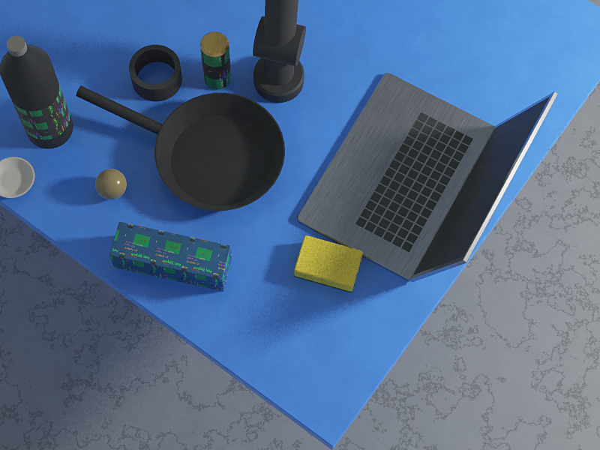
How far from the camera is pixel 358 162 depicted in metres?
2.13

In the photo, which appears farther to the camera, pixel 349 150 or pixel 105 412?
pixel 105 412

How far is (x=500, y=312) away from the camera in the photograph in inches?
107.04

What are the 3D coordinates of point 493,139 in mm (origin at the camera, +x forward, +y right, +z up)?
(2115, 360, 159)

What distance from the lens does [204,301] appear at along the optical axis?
2.04 metres

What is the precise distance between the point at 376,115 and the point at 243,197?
0.30 metres

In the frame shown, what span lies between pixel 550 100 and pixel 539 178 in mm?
914

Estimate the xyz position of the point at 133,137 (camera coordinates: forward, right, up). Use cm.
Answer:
(214.9, -31.3, 16.5)

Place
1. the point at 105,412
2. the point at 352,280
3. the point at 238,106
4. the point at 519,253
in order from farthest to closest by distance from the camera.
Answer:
the point at 519,253, the point at 105,412, the point at 238,106, the point at 352,280

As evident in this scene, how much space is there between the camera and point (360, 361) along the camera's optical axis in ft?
6.57

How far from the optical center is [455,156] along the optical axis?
2.14 metres

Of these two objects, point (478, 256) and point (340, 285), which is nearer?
point (340, 285)

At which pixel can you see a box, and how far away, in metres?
(171, 256), 1.994 metres

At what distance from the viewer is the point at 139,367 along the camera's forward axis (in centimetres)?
264.7

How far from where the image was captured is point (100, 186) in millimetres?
2058

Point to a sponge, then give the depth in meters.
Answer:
(328, 264), 2.029 meters

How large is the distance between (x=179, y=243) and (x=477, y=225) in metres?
0.52

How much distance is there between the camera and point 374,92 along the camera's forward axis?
2184mm

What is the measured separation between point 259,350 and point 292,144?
1.329 ft
